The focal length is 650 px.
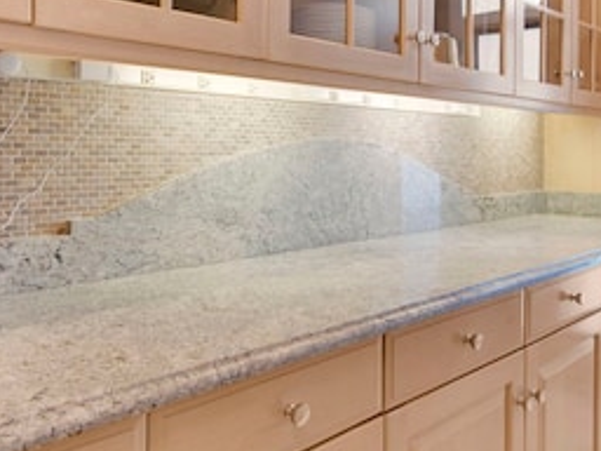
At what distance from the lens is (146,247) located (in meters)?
1.47

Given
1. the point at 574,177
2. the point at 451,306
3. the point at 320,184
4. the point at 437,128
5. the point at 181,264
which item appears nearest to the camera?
the point at 451,306

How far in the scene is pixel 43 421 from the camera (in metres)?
0.74

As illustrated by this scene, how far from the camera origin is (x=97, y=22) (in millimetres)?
1037

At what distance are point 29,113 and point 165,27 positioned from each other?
35cm

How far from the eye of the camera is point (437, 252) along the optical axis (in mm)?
1780

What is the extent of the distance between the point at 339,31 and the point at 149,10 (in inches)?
18.5

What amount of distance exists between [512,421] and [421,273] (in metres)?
0.40

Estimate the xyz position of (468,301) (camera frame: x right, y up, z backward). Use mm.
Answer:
(340, -147, -1308)

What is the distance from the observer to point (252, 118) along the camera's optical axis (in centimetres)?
166

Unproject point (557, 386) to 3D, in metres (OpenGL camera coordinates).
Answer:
(0.66, -0.40, -1.67)

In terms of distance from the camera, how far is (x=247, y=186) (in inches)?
65.5

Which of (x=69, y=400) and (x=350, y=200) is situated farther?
(x=350, y=200)

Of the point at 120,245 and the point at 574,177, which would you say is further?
the point at 574,177

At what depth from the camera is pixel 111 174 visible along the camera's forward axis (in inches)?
55.2

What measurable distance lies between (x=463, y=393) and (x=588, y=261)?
61cm

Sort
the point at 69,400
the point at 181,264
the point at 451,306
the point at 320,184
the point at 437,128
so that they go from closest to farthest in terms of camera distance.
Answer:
the point at 69,400, the point at 451,306, the point at 181,264, the point at 320,184, the point at 437,128

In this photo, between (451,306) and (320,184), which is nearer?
(451,306)

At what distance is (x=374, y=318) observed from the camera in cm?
112

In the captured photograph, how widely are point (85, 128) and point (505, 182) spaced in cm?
181

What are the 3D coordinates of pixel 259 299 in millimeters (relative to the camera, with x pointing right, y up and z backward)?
(-73, -132, -1261)

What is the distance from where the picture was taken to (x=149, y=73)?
140cm

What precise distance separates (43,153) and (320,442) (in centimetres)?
75
